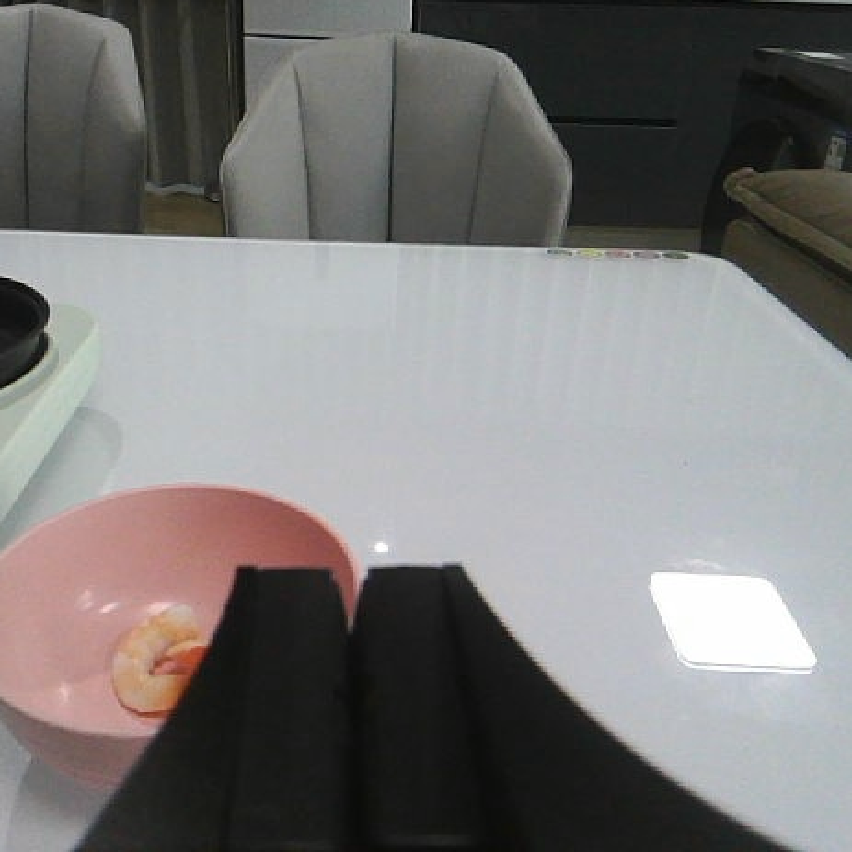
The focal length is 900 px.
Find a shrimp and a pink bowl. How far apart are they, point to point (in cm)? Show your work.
Shrimp: at (157, 657), depth ~ 34.4 cm
Pink bowl: at (87, 575), depth ~ 35.7 cm
Gap in the image plane ~ 4.1 cm
Depth gap = 35.7 - 34.4 = 1.3 cm
Distance = sqrt(gap in the image plane**2 + depth gap**2) = sqrt(4.1**2 + 1.3**2) = 4.3 cm
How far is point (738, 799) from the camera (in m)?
0.314
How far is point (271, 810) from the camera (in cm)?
7.2
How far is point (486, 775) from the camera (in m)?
0.076
